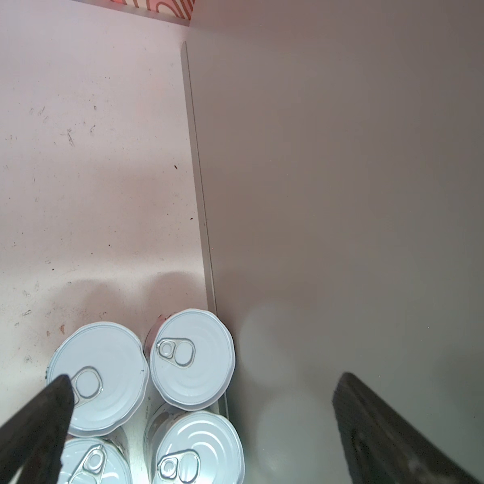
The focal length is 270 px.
the lid at 99,355 approach depth from the fingertips: 9.0 cm
required lateral move for the lid at 99,355: left
